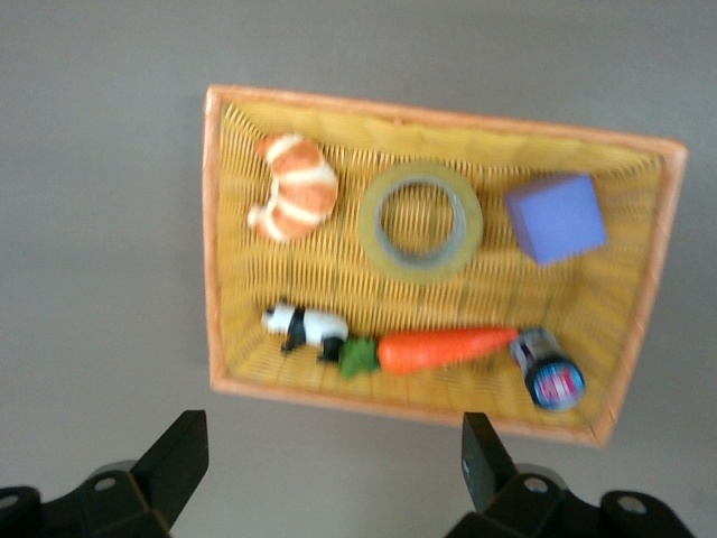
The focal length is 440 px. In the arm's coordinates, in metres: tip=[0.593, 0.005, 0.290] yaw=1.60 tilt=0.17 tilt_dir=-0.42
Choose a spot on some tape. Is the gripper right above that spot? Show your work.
Tape: pixel (420, 262)
Going straight down, the gripper lands at: (372, 266)
Gap right in the image ≈ 0.047 m
Gap up in the image ≈ 0.011 m
Image right, in the arm's axes = (cos(yaw), sin(yaw)) = (cos(1.60), sin(1.60)) = (-0.029, 1.000)
Image up, in the arm's axes = (-sin(yaw), cos(yaw)) = (-1.000, -0.029)
Move = gap right · image right + gap up · image up = 0.047 · (-0.029, 1.000) + 0.011 · (-1.000, -0.029) = (-0.012, 0.047) m
Goal = tip + move = (0.593, 0.005) + (-0.012, 0.047) = (0.581, 0.052) m
Length of the move = √((-0.012)² + 0.047²) = 0.049 m
Lined up (within 0.02 m)? 0.049 ≥ 0.02, so no
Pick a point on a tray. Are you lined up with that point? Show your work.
Tray: pixel (448, 119)
Going straight down, the gripper lands at: (372, 266)
Gap right in the image ≈ 0.067 m
Gap up in the image ≈ 0.136 m
Image right, in the arm's axes = (cos(yaw), sin(yaw)) = (cos(1.60), sin(1.60)) = (-0.029, 1.000)
Image up, in the arm's axes = (-sin(yaw), cos(yaw)) = (-1.000, -0.029)
Move = gap right · image right + gap up · image up = 0.067 · (-0.029, 1.000) + 0.136 · (-1.000, -0.029) = (-0.138, 0.063) m
Goal = tip + move = (0.593, 0.005) + (-0.138, 0.063) = (0.455, 0.068) m
Length of the move = √((-0.138)² + 0.063²) = 0.152 m
Lined up (within 0.02 m)? 0.152 ≥ 0.02, so no
